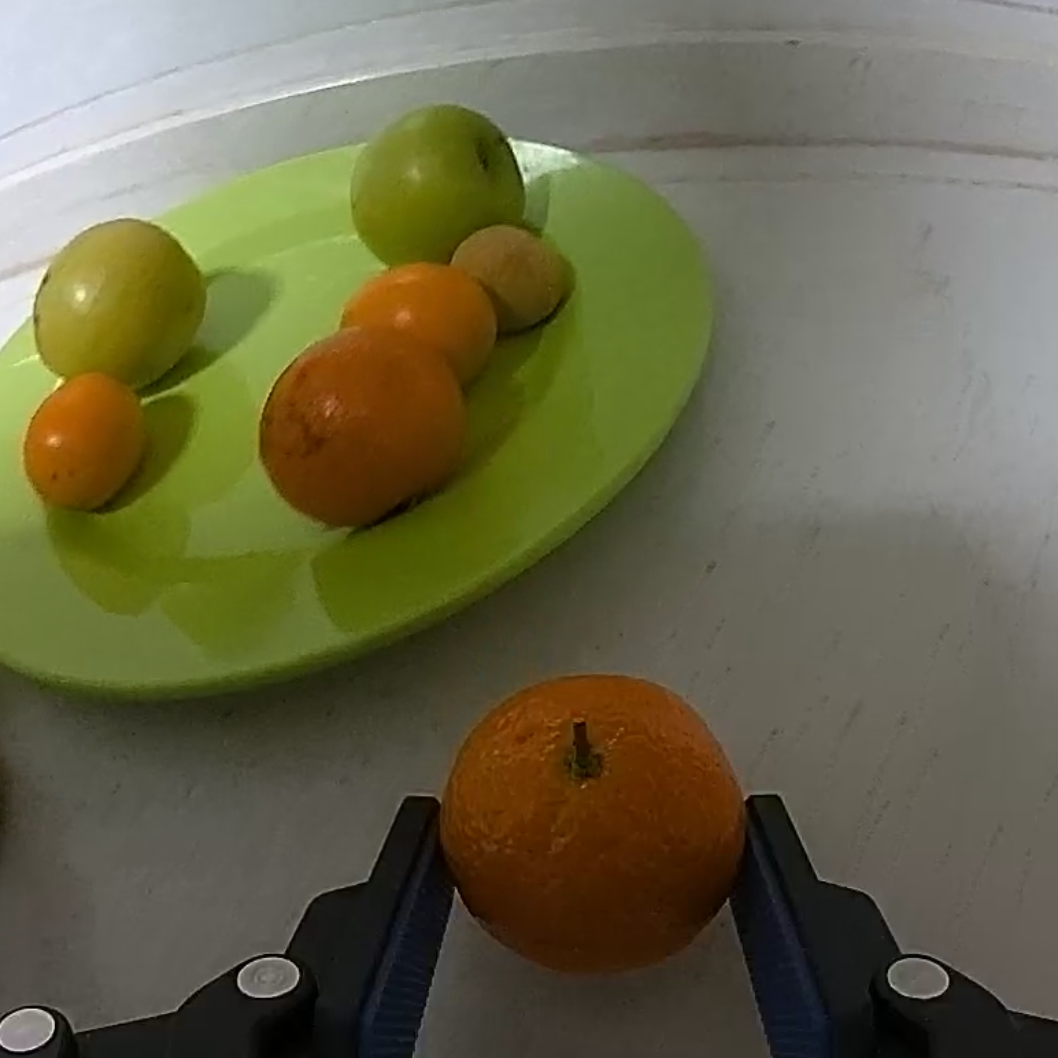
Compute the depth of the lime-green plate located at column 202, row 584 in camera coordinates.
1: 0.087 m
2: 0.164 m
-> 2: 0.164 m
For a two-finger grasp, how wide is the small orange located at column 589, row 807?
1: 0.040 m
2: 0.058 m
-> 1: 0.040 m
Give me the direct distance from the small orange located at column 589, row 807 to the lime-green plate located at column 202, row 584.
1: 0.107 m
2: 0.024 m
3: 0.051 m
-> 1: 0.107 m
